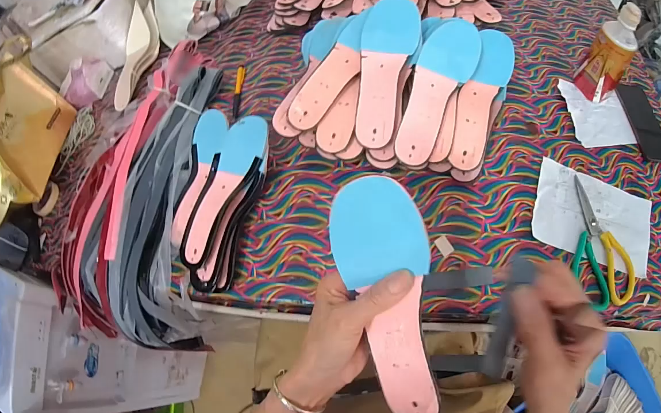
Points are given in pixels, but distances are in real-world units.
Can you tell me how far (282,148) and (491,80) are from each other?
321 millimetres

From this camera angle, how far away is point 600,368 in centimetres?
79.2

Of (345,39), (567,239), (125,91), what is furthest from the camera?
(125,91)

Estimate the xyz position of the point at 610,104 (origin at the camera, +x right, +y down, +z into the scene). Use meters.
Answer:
(0.480, -0.197, 0.456)

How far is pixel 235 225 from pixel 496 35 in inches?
17.86

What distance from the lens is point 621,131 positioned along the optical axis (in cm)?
43.3

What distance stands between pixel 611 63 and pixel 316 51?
45.6 centimetres

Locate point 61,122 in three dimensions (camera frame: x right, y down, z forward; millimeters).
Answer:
(-657, -228, 662)

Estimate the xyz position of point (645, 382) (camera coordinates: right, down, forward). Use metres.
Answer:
(0.981, 0.511, 0.656)

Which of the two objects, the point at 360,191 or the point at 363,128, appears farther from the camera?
the point at 363,128

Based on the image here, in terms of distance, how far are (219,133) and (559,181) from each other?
1.636 feet

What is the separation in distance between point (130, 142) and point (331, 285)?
0.468 meters

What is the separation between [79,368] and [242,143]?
624mm

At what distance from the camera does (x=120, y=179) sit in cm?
51.3

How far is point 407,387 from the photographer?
10.73 inches

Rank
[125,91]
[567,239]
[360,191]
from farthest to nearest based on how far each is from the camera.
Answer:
[125,91]
[567,239]
[360,191]

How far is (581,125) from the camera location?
0.450 metres

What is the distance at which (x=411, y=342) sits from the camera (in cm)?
26.6

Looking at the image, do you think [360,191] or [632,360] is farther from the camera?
[632,360]

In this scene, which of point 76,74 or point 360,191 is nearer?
point 360,191

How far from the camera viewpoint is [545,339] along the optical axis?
7.35 inches

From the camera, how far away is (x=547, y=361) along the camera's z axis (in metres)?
0.184

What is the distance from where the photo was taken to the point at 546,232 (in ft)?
1.323
